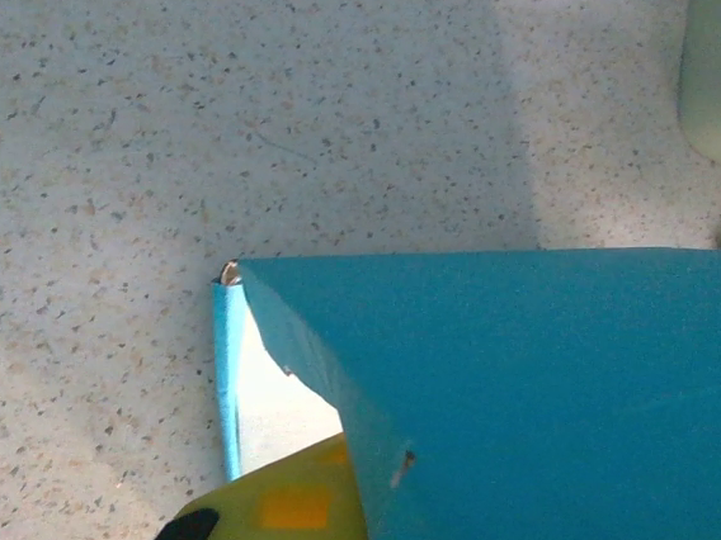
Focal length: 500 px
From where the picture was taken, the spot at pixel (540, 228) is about 26.1 cm away.
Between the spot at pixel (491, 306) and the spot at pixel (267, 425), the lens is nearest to the spot at pixel (491, 306).
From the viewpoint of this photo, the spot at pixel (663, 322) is 10.9 cm away.
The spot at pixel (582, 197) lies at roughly 27.4 cm from the camera.
